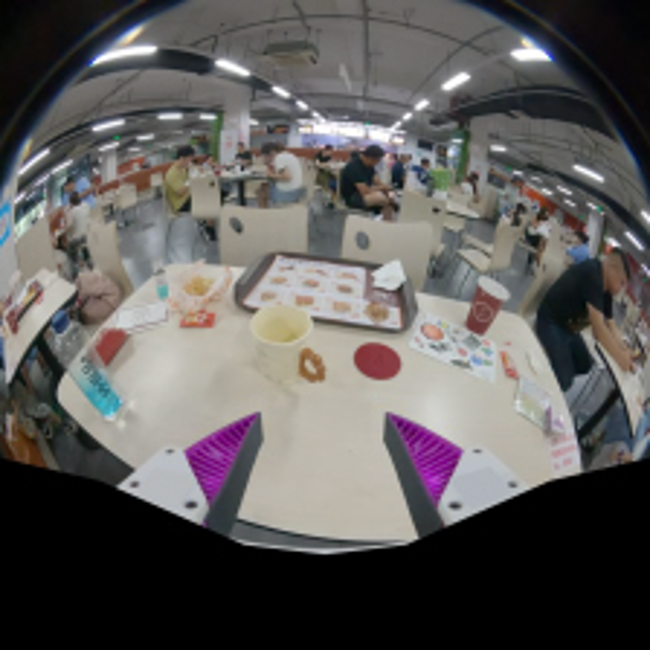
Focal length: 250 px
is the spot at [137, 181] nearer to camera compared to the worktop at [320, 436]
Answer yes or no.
no
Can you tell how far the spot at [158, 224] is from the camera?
354 centimeters
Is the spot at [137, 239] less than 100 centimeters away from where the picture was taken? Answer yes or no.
no
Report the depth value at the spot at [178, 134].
478 centimeters
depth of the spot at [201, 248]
269 centimeters
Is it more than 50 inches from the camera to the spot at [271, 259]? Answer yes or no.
no
